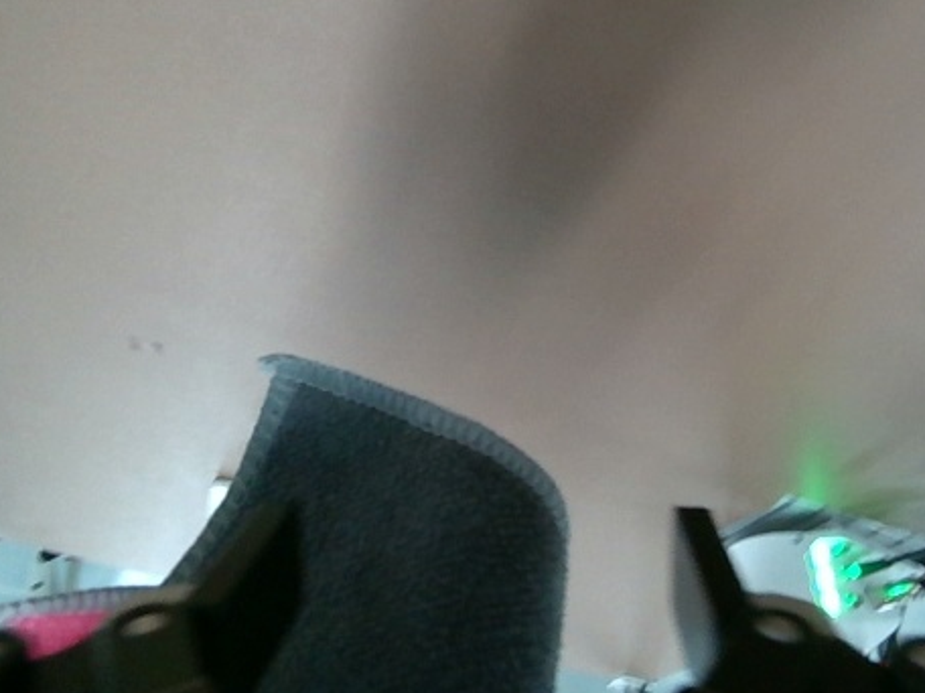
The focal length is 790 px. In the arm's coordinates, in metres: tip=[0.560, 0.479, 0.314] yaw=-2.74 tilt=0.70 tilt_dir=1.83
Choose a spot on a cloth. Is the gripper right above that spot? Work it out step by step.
Cloth: at (408, 570)
Spot straight below the gripper: (490, 533)
Gap right in the image ≈ -0.014 m
Gap up in the image ≈ 0.008 m (measured parallel to the ground, though from here the point appears below the landing spot)
Image right, in the arm's axes = (cos(yaw), sin(yaw)) = (cos(-2.74), sin(-2.74)) = (-0.920, -0.391)
Image up, in the arm's axes = (-sin(yaw), cos(yaw)) = (0.391, -0.920)
Move = gap right * image right + gap up * image up = -0.014 * (-0.920, -0.391) + 0.008 * (0.391, -0.920) = (0.016, -0.002) m
Goal = tip + move = (0.560, 0.479) + (0.016, -0.002) = (0.576, 0.477) m
Length of the move = sqrt(0.016^2 + (-0.002)^2) = 0.016 m
Lined up (within 0.02 m)? 0.016 < 0.02, so yes
